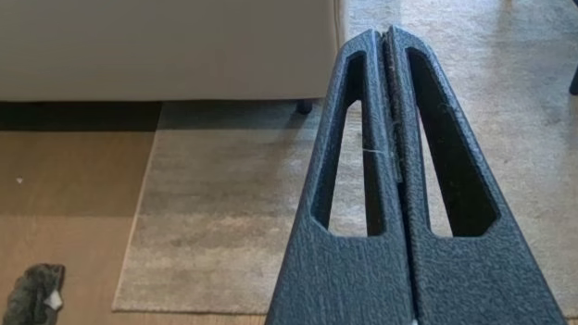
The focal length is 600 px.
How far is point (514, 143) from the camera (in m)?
1.29
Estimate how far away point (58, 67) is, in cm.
116.4
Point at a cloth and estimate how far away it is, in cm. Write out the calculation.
Position in the image: (31, 310)
Edges: (5, 308), (56, 323)
Apparent span = sqrt((56 - 5)^2 + (323 - 308)^2) = 53 px
True span: about 10.2 cm
Distance = focal length * true span / apparent span = 600 * 10.2 / 53 = 115.5 cm
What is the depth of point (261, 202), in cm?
123.9
